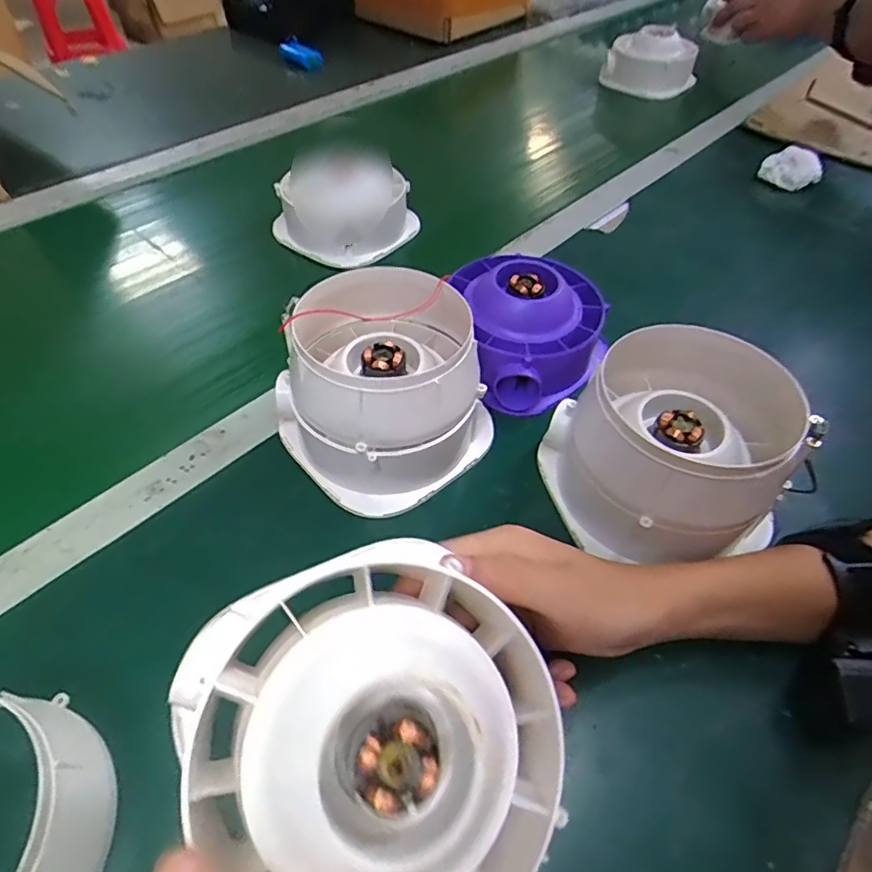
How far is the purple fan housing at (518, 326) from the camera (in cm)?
45.1
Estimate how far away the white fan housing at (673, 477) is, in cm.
34.9
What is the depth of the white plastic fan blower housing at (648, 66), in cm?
88.4
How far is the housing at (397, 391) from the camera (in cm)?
38.0
